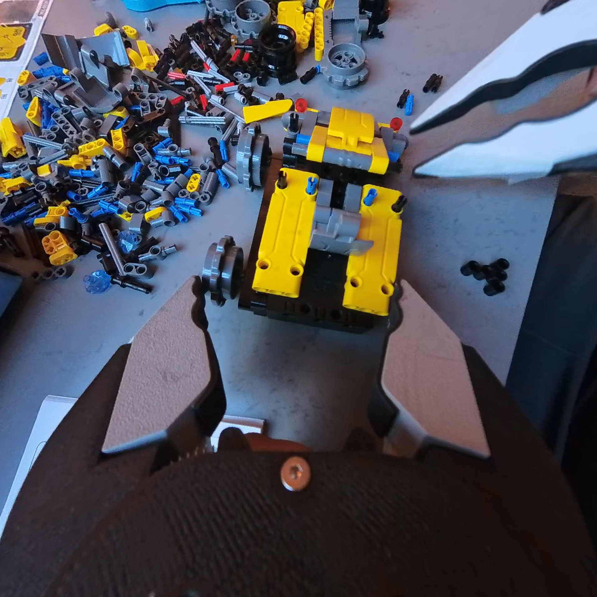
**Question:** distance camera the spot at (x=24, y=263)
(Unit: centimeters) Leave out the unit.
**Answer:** 16.8

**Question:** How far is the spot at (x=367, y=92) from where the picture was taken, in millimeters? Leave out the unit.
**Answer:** 206

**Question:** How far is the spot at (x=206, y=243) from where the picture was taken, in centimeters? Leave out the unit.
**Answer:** 17.0

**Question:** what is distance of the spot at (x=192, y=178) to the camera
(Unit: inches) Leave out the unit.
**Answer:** 7.1

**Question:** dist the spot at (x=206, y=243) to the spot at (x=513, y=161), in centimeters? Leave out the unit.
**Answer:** 17.9

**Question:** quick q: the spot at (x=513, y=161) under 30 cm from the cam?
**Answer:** yes

